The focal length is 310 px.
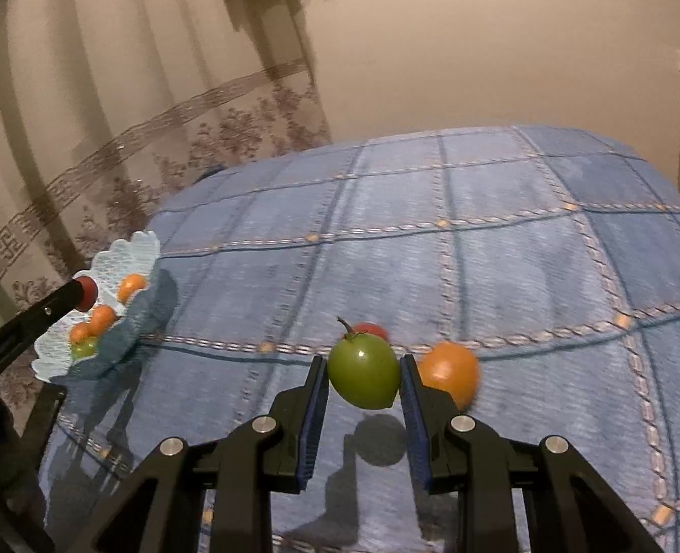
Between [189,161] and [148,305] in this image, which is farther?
[189,161]

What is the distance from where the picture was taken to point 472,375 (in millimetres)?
141

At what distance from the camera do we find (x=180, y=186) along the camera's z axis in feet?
2.107

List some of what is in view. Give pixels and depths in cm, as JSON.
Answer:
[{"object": "bedspread", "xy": [518, 275], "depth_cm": 20.2}, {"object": "orange", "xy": [452, 369], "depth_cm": 14.2}, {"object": "green tomato", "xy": [362, 376], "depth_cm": 11.0}]

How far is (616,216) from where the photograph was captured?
20.0cm

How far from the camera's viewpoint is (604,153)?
27.6 cm

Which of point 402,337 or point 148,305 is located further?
point 148,305

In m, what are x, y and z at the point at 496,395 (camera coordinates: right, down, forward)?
(0.086, 0.066, 0.150)

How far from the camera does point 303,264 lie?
28.5 cm

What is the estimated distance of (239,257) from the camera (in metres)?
0.320

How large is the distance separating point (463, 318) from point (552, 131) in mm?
390

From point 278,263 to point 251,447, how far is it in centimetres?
24.0

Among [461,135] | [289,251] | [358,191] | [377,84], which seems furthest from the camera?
[377,84]

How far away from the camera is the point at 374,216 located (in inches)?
12.09

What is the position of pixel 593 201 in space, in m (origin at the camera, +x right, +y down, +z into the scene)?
(0.244, -0.076, 0.223)

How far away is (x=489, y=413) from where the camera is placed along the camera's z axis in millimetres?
143

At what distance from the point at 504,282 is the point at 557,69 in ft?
3.368

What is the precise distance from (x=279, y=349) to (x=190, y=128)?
2.067ft
